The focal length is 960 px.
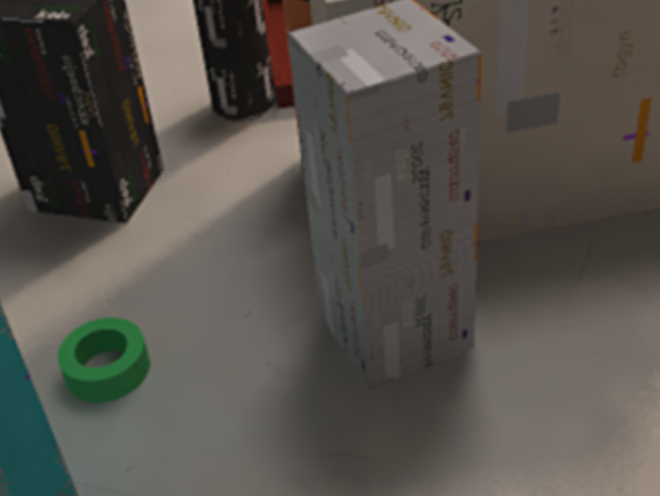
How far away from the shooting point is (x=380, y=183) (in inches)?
18.08

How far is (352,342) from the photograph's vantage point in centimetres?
54.7

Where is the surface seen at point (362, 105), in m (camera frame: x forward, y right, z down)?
(0.428, 0.014, -0.064)

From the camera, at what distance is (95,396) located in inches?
21.65

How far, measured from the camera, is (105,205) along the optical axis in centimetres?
67.6

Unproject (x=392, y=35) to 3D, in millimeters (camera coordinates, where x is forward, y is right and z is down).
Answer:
(458, 29, -102)

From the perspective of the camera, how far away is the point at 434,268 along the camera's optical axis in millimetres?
510

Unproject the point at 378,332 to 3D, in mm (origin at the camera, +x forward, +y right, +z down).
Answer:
(520, 26, 45)

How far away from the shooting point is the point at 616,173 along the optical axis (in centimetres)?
62.3

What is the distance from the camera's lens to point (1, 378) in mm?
393

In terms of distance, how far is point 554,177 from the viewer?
0.614 meters

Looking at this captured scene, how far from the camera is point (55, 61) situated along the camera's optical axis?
0.603 metres
